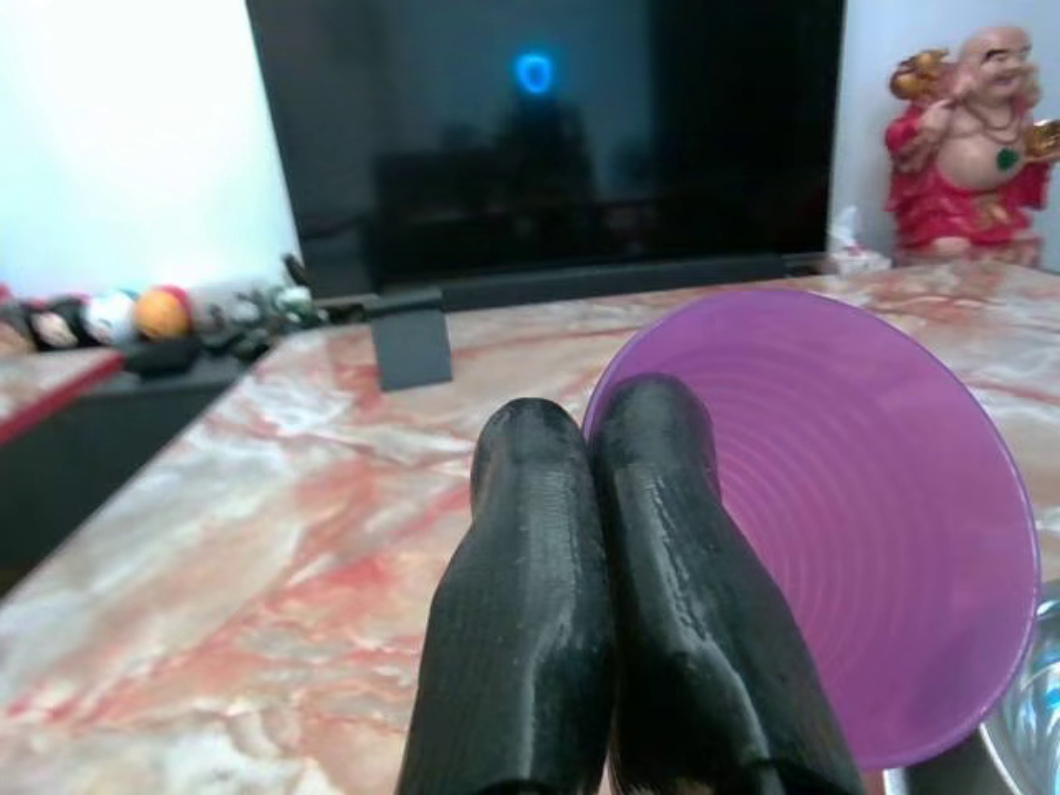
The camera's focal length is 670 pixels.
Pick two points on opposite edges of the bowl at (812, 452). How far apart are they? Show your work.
Real span ≈ 7.9 cm
Edge pixels: (692, 305), (1004, 689)
Span in pixels = √((1004 - 692)² + (689 - 305)²) = 495 px
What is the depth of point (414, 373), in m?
0.613
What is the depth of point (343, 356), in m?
0.731
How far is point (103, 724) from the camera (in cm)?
28.2
